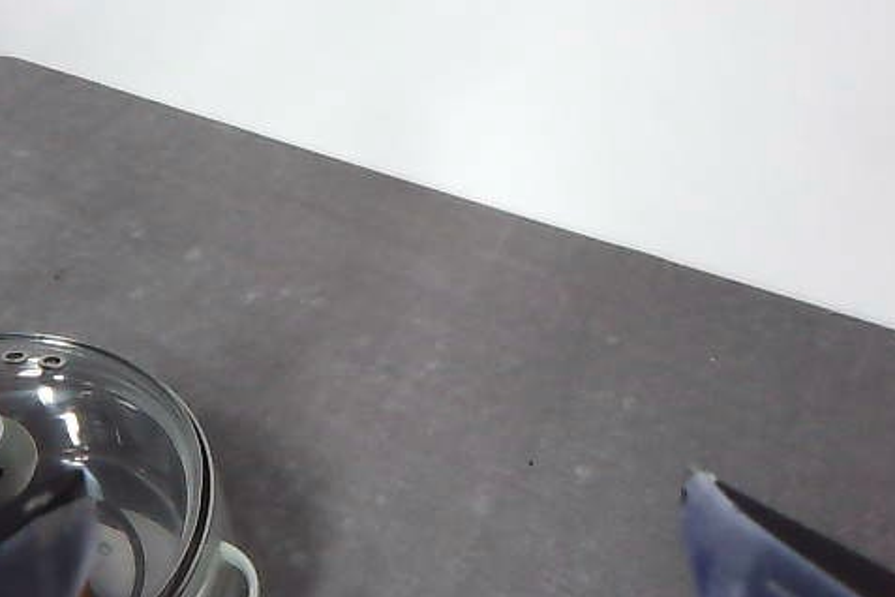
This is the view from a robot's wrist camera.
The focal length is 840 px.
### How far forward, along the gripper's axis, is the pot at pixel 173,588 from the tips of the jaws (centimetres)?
The approach-axis offset between the TCP and the pot at pixel 173,588 is 24.5 cm.

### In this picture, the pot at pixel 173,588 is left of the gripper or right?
Measured against the claw, the pot at pixel 173,588 lies left.

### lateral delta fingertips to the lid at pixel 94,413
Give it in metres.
To line the gripper up with the lid at pixel 94,413, it needs to move 0.187 m to the left.

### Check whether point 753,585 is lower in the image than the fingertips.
Yes.

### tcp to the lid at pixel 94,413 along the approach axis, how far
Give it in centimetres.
The forward offset of the lid at pixel 94,413 from the gripper's fingertips along the gripper's pointing direction is 36.8 cm.

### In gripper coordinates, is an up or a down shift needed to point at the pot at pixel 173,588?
In the gripper's own frame, pointing straight at the pot at pixel 173,588 requires the gripper to move down.

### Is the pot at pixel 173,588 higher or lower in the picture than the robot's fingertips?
The pot at pixel 173,588 is lower in the picture.

